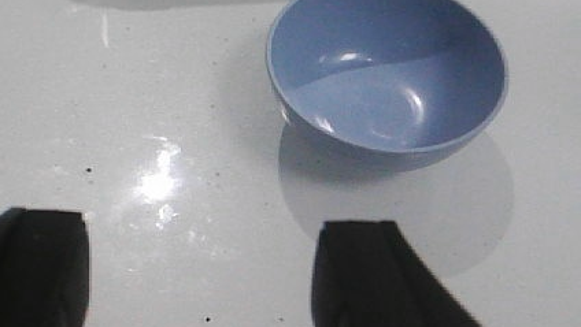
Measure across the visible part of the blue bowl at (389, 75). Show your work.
Physical size ≈ 13.3 cm
Edges: (270, 31), (496, 111)
Size in pixels = √((496 - 270)² + (111 - 31)²) = 240 px
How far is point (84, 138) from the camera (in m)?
0.421
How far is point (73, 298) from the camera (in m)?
0.101
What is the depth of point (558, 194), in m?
0.390
